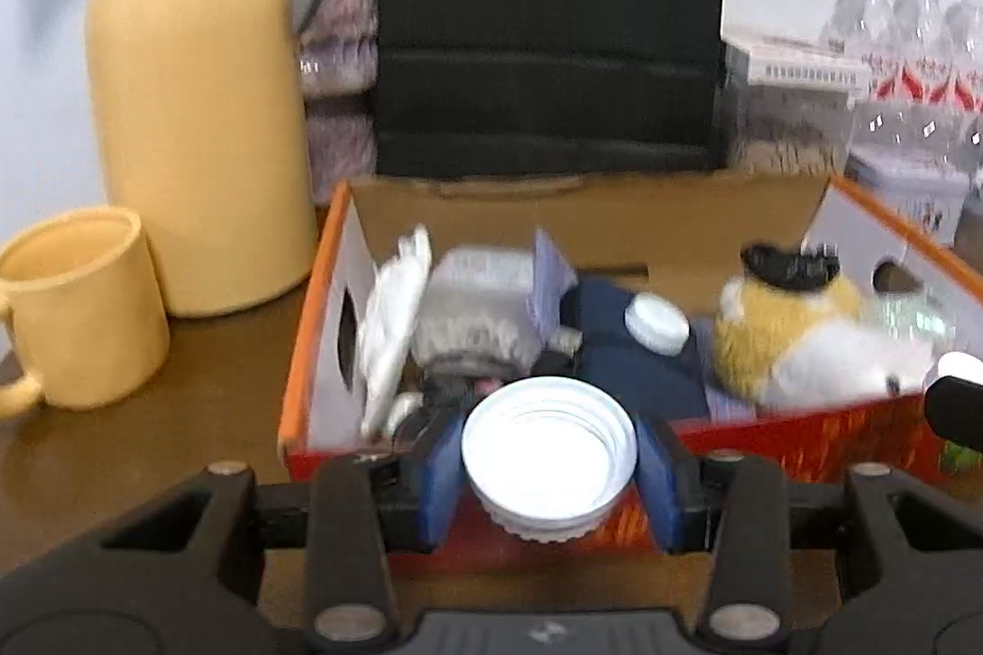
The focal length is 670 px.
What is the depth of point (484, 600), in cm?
22.0
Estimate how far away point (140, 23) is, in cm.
29.6
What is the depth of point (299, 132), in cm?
39.7
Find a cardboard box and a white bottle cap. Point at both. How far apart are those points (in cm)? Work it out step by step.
Cardboard box: at (666, 233), depth: about 43.5 cm
White bottle cap: at (656, 323), depth: about 29.8 cm
Difference in the image plane: about 5.6 cm
Depth difference = 43.5 - 29.8 = 13.7 cm
Distance = sqrt(difference in the image plane^2 + depth difference^2) = sqrt(5.6^2 + 13.7^2) = 14.8 cm
